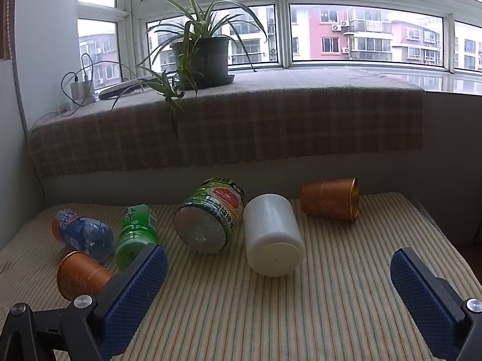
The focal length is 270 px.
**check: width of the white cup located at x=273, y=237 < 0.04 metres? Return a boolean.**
False

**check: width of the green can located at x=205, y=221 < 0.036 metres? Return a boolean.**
False

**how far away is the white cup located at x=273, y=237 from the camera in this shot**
~0.30 metres.

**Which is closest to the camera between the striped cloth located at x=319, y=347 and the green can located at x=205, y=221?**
The striped cloth.

